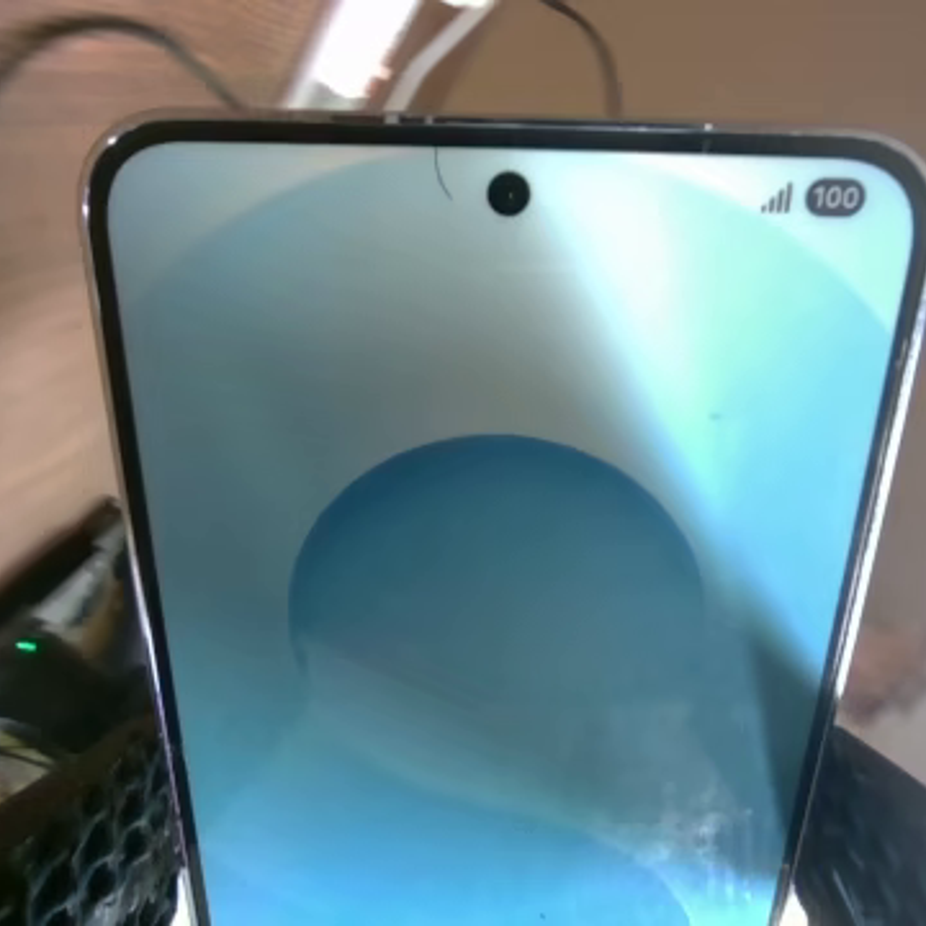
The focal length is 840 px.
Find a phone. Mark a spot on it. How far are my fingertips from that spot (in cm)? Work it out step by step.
Where the fingertips would meet: pixel (487, 760), depth ~ 9.5 cm
Phone: pixel (508, 351), depth ~ 7.1 cm
Forward = object depth - fingertip depth = 7.1 - 9.5 = -2.4 cm
Right of the fingertips ~ 0.2 cm
Down from the fingertips ~ -4.3 cm
Straight-line distance = sqrt(forward**2 + right**2 + down**2) = sqrt((-2.4)**2 + 0.2**2 + (-4.3)**2) = 4.9 cm
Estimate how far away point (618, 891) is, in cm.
9.3
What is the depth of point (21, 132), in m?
0.261
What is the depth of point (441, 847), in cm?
9.0
